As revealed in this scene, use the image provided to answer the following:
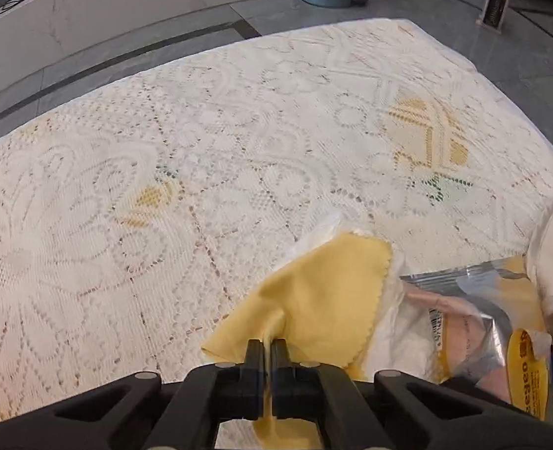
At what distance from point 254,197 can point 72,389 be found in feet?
0.511

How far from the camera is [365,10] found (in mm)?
1259

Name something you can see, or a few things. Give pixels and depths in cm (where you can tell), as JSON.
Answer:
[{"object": "yellow cloth", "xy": [318, 297], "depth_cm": 15.3}, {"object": "lace-covered table", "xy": [121, 227]}, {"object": "white cloth", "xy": [397, 345], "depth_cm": 15.3}]

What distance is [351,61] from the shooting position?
0.313 m

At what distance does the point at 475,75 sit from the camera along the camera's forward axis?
305mm

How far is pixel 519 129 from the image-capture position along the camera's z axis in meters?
0.264

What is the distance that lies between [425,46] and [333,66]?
123 mm

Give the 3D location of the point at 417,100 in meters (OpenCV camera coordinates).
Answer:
(0.117, -0.105, 0.278)

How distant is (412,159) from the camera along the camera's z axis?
24.1 cm

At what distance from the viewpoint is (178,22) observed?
1237mm

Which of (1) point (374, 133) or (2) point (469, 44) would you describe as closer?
(1) point (374, 133)

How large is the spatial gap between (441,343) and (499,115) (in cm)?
23.0

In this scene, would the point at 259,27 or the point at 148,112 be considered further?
the point at 259,27

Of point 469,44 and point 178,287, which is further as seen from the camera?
point 469,44

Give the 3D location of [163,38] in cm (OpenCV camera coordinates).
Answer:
(-40.2, -68.5, 116.8)

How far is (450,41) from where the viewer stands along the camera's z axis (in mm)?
1139

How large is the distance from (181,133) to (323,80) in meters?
0.126

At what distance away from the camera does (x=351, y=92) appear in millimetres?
282
